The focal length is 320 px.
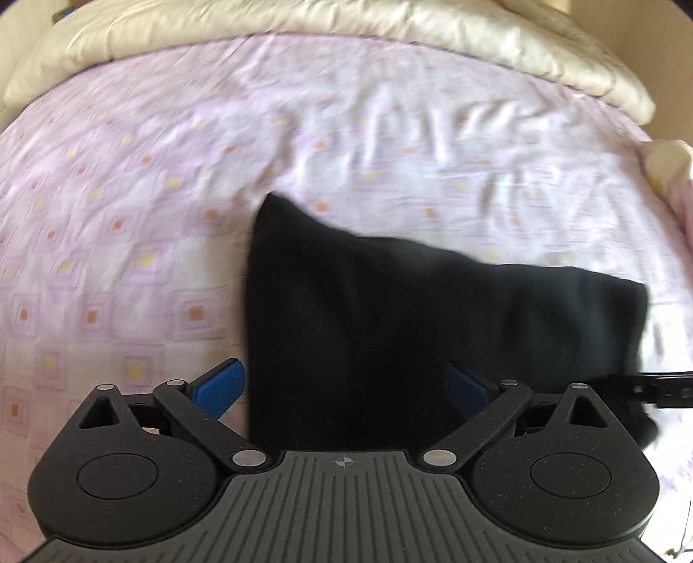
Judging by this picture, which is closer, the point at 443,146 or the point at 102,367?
the point at 102,367

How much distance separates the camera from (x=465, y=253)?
228mm

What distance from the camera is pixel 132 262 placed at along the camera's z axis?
0.19 metres

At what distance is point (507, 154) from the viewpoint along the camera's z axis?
1.009ft

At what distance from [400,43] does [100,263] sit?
568 mm

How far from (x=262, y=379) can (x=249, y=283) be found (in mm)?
58

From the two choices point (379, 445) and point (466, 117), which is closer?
point (379, 445)

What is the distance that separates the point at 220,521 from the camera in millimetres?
40

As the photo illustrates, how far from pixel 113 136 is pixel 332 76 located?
27.7cm

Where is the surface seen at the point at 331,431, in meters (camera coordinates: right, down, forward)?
(-0.007, 0.076, 0.155)

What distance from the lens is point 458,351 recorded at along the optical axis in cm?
17.8

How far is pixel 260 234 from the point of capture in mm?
203

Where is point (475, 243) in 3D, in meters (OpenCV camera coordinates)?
(0.102, -0.033, 0.235)

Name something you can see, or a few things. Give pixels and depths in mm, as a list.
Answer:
- cream duvet (303,26): 407 mm

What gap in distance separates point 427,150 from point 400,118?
0.184 feet

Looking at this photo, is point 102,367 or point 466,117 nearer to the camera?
point 102,367

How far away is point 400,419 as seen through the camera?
161 mm

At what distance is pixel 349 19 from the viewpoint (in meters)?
0.40
